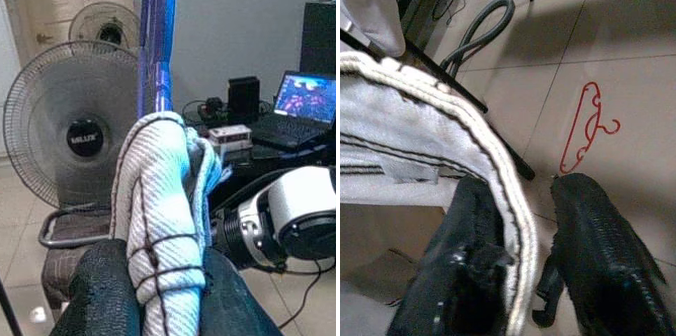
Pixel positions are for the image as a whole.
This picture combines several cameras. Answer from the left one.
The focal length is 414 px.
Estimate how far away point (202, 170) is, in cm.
8.6
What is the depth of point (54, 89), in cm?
104.0
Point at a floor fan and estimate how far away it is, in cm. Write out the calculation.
Position in the image: (81, 135)
Edge pixels: (70, 42), (70, 206)
Size in pixels = 206 - 42 = 164 px
Physical size: about 43.1 cm
Distance from the camera = focal length * physical size / size in pixels = 414 * 43.1 / 164 = 108.8 cm
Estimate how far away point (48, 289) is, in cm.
107.5
